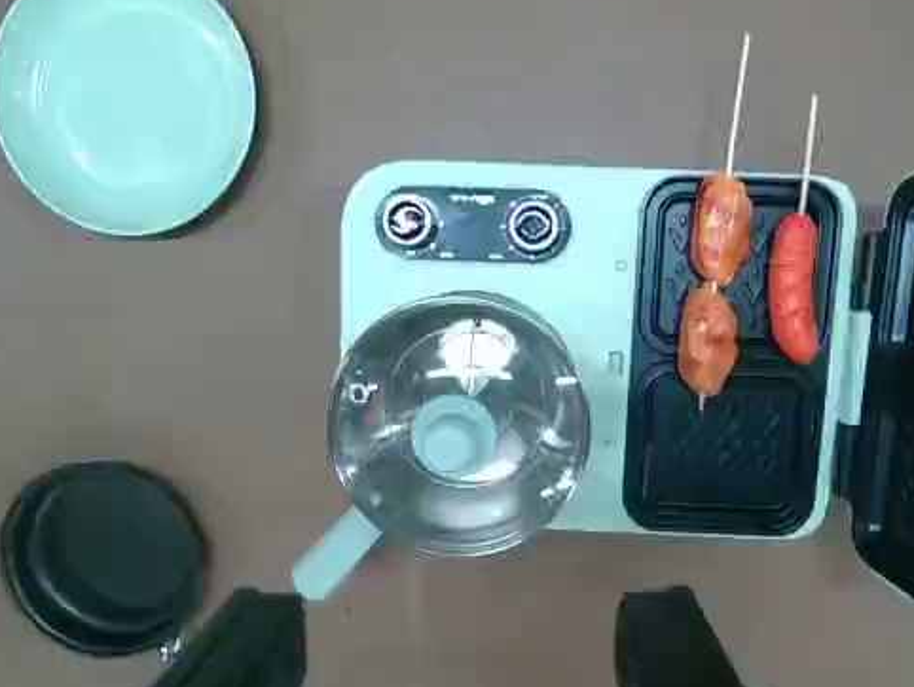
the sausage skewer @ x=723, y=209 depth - 0.478 metres
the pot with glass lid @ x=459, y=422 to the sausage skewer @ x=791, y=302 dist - 0.242 metres
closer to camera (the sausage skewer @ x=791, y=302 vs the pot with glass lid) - The pot with glass lid
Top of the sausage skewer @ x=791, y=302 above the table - 0.077 metres
